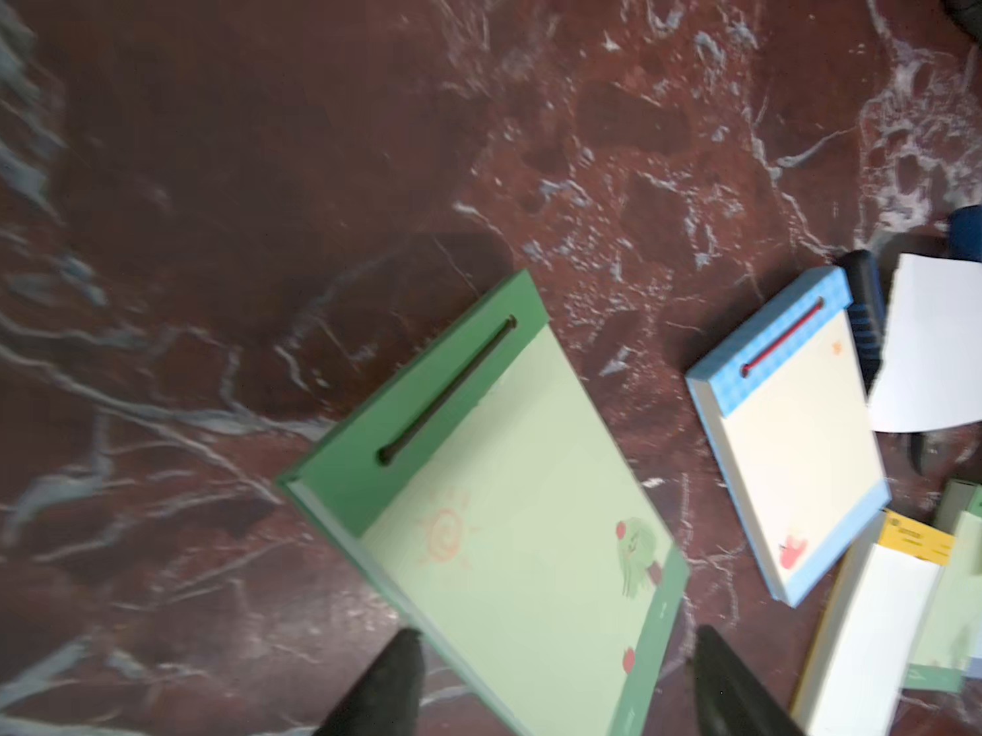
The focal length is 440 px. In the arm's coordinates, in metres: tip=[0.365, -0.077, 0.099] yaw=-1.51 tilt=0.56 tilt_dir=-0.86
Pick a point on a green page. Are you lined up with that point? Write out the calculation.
Green page: at (967, 583)
Spot straight below the gripper: (501, 571)
Gap right in the picture: about 0.374 m
Gap up in the picture: about -0.116 m
Picture right, in the arm's axes = (cos(yaw), sin(yaw)) = (cos(-1.51), sin(-1.51)) = (0.061, -0.998)
Picture up, in the arm's axes = (-sin(yaw), cos(yaw)) = (0.998, 0.061)
Move = gap right * picture right + gap up * picture up = 0.374 * (0.061, -0.998) + (-0.116) * (0.998, 0.061) = (-0.093, -0.380) m
New position = tip + move = (0.365, -0.077) + (-0.093, -0.380) = (0.272, -0.457) m
Length of the move = sqrt((-0.093)^2 + (-0.380)^2) = 0.391 m
Lined up (within 0.02 m)? 0.391 >= 0.02, so no
